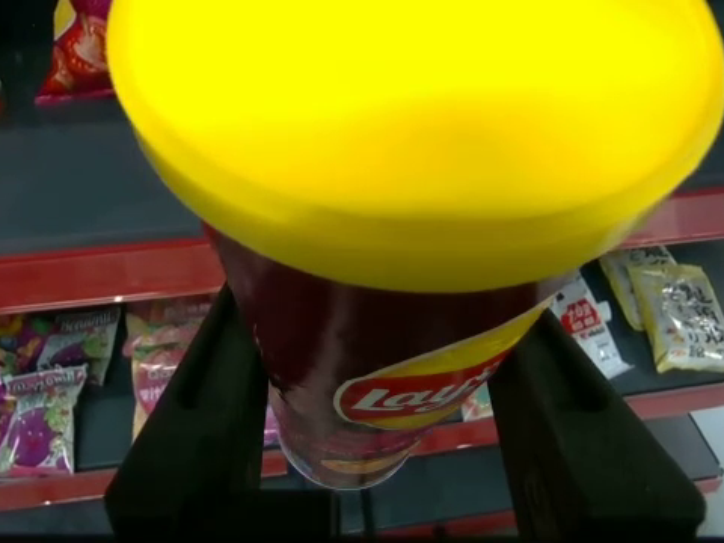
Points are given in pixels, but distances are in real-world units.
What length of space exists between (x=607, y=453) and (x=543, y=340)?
23 millimetres

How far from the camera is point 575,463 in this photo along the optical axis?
7.0 centimetres

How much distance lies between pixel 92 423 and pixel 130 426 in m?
0.052

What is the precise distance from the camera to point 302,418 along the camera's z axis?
97 millimetres

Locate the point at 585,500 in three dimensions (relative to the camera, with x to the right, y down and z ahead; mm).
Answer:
(29, 30, 65)

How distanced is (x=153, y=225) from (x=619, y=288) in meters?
0.749

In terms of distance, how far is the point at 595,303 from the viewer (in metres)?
0.752

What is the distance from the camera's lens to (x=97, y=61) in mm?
386

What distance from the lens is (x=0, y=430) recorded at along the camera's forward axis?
625 mm

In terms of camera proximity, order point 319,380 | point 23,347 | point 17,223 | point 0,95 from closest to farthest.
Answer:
point 319,380 < point 17,223 < point 0,95 < point 23,347

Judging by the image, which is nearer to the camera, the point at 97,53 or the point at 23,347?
the point at 97,53

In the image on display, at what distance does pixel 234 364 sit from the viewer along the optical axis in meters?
0.083

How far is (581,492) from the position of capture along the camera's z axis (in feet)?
0.216

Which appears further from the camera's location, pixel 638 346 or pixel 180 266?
pixel 638 346

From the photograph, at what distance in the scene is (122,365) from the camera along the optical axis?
688 mm

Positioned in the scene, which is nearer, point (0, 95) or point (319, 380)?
point (319, 380)

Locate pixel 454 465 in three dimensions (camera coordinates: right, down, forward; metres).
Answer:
(0.191, 0.400, 1.016)

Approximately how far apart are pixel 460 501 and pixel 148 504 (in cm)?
103.7

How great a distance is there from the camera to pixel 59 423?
2.013 feet

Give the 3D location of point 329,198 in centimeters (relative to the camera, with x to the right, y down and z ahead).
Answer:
(-0.3, -0.6, 4.4)

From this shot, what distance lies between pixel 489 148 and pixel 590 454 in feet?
0.160

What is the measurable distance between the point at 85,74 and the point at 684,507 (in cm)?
46.5

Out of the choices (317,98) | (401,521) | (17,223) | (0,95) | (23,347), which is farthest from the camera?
(401,521)
